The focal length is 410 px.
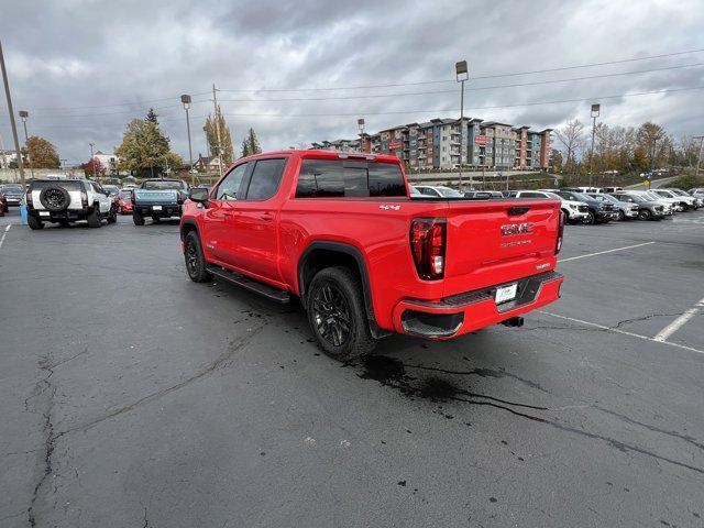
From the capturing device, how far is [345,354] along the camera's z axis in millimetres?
3635

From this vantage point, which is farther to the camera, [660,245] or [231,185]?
[660,245]

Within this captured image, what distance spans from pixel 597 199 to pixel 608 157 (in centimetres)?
6074

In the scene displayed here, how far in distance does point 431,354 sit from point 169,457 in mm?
2366

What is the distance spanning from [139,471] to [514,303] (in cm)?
297

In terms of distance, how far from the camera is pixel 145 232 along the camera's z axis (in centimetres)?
1445

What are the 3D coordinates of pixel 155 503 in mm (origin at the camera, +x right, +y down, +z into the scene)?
(-1017, 1239, 2119)

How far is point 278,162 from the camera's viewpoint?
464 centimetres

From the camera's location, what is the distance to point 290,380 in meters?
3.43

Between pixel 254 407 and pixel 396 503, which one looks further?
pixel 254 407

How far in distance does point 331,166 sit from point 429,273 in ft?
7.25

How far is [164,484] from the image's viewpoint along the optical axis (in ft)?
7.38

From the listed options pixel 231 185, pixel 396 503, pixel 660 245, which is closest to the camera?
pixel 396 503

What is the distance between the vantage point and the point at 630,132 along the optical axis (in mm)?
78438

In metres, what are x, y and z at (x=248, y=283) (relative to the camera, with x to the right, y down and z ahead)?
(-1.28, 0.24, 5.04)

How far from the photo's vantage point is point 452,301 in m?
2.97

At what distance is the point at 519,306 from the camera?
3.47 metres

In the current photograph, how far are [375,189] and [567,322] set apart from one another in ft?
9.23

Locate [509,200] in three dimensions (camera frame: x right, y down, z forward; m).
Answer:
(1.28, -0.51, 3.31)

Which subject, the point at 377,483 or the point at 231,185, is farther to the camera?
the point at 231,185

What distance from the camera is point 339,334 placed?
3.75 meters

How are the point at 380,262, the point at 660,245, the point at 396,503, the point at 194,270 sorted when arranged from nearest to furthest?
the point at 396,503
the point at 380,262
the point at 194,270
the point at 660,245

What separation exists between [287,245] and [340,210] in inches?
36.2
